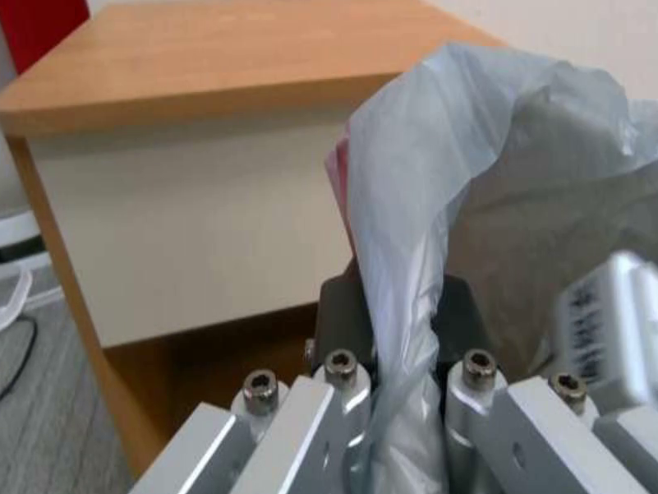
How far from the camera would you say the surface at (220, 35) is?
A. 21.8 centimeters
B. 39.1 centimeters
B
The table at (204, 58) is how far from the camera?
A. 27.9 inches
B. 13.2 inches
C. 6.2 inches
B
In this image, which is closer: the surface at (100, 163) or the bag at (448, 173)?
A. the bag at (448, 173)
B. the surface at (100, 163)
A
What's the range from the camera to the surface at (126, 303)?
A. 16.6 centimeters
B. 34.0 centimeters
B
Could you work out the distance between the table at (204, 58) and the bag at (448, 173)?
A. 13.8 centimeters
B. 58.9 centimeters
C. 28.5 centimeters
C
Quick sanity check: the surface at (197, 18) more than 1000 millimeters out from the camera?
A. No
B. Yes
A
